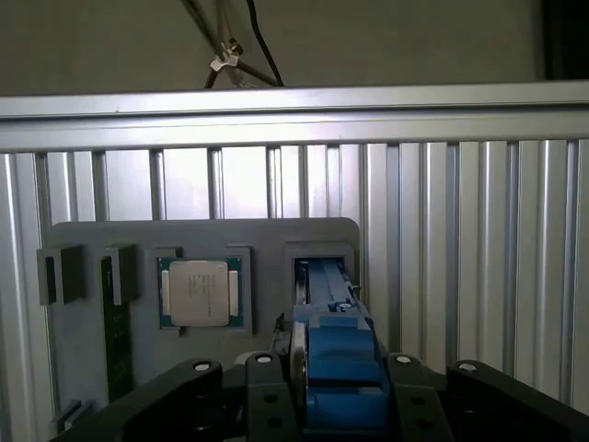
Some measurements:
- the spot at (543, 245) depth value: 24.9cm
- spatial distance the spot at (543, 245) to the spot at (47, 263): 32.3cm
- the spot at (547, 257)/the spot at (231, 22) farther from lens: the spot at (231, 22)
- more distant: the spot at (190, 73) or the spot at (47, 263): the spot at (190, 73)
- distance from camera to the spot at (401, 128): 24.5cm
